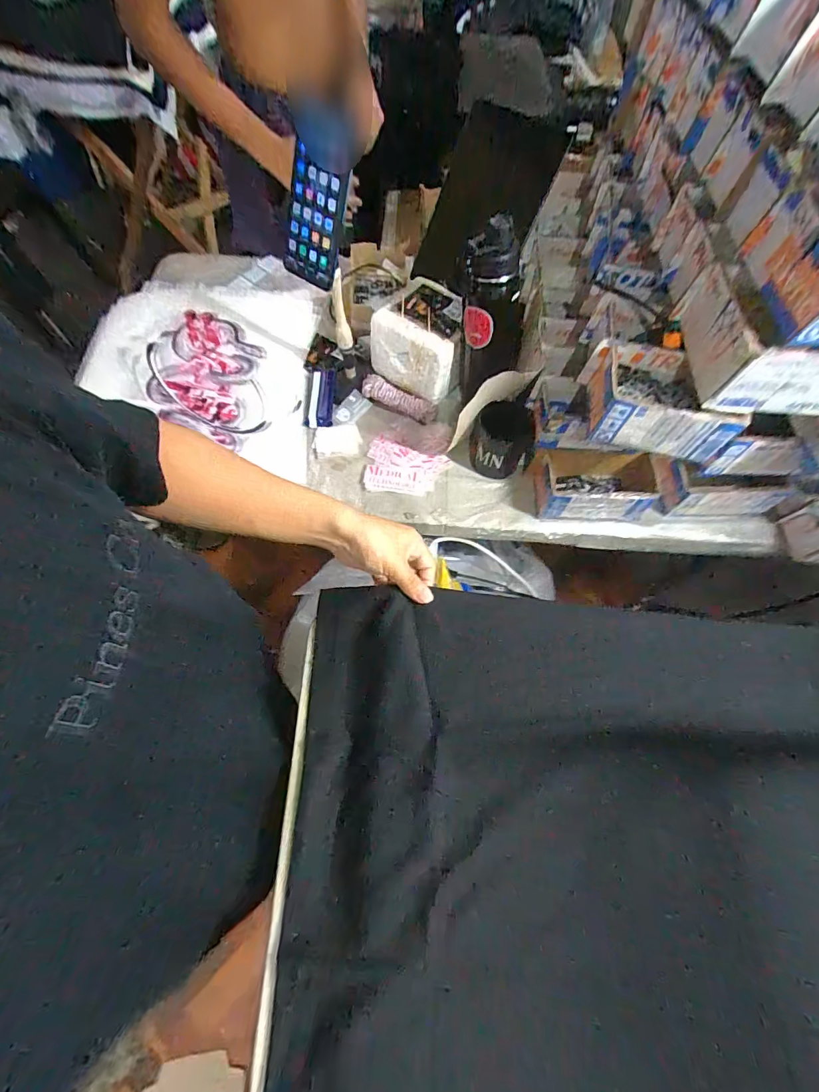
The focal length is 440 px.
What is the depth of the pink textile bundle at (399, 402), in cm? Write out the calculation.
Edge pixels: (362, 382), (434, 420)
Real size ≈ 13.7 cm
Size in the image = √((434 - 362)² + (420 - 382)²) = 81 px
Depth = focal length × real size / size in the image = 440 × 13.7 / 81 = 74.4 cm
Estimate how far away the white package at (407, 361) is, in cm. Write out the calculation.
Edge pixels: (369, 335), (451, 377)
Real size ≈ 15.0 cm
Size in the image = √((451 - 369)² + (377 - 335)²) = 92 px
Depth = focal length × real size / size in the image = 440 × 15.0 / 92 = 71.7 cm
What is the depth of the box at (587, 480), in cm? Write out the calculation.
Edge pixels: (533, 486), (659, 490)
Real size ≈ 18.8 cm
Size in the image = √((659 - 533)² + (490 - 486)²) = 126 px
Depth = focal length × real size / size in the image = 440 × 18.8 / 126 = 65.7 cm
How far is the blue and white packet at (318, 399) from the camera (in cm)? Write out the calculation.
Edge pixels: (320, 369), (316, 429)
Real size ≈ 10.2 cm
Size in the image = √((320 - 316)² + (429 - 369)²) = 60 px
Depth = focal length × real size / size in the image = 440 × 10.2 / 60 = 74.8 cm
